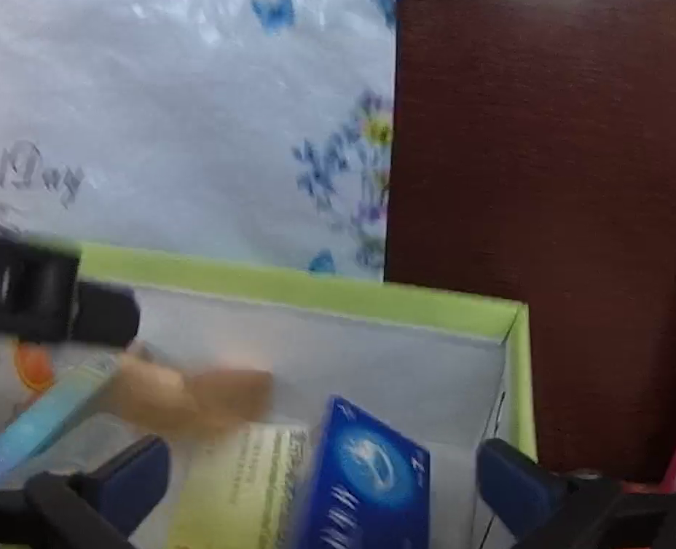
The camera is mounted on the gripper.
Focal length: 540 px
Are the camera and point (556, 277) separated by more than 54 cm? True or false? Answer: false
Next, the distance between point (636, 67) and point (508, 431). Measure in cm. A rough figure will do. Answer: 15 cm
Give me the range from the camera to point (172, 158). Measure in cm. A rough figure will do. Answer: 24 cm
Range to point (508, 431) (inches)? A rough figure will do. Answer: 7 in
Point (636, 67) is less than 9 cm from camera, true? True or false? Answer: false
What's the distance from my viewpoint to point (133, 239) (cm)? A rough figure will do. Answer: 26 cm
